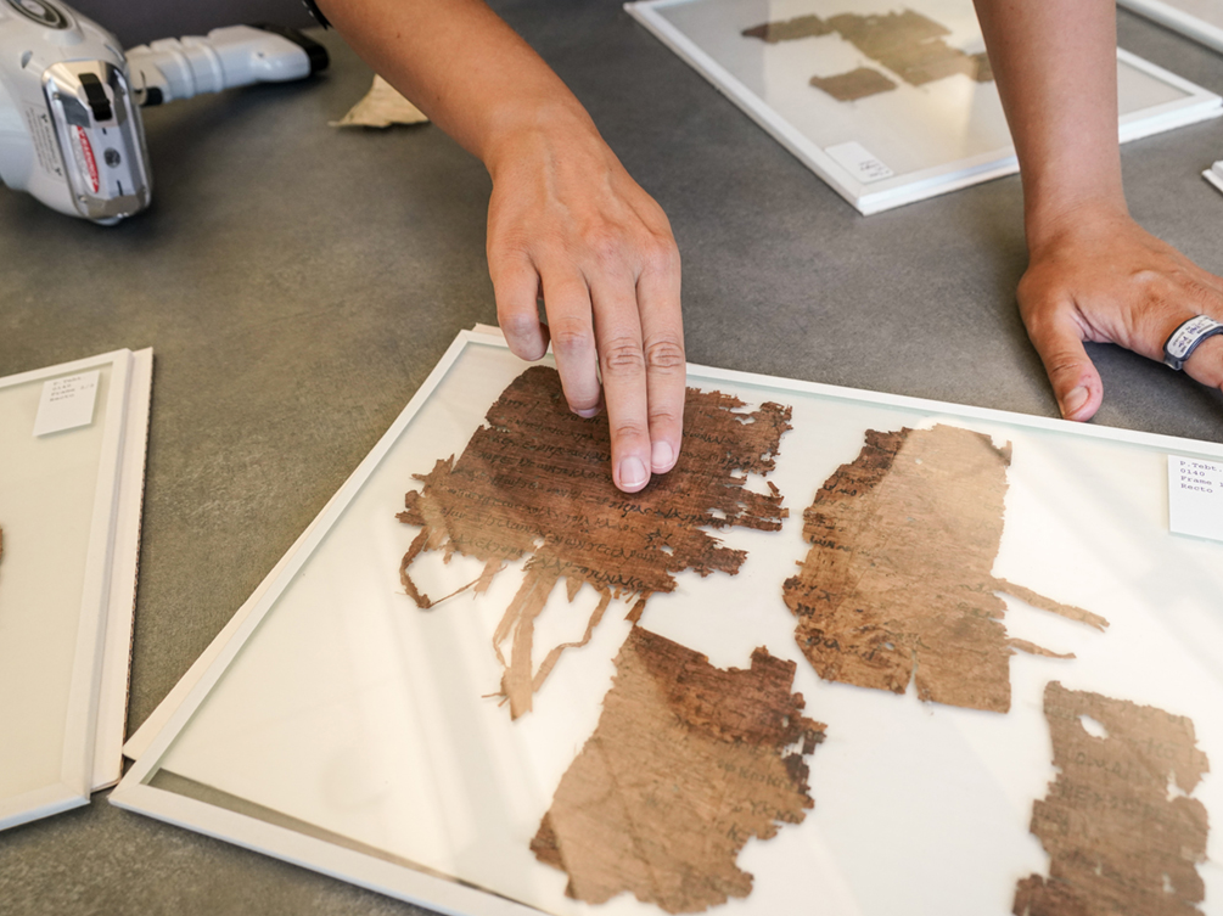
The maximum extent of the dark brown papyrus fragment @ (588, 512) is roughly 184 mm.
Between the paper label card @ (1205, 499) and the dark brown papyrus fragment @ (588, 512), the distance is 282 mm.
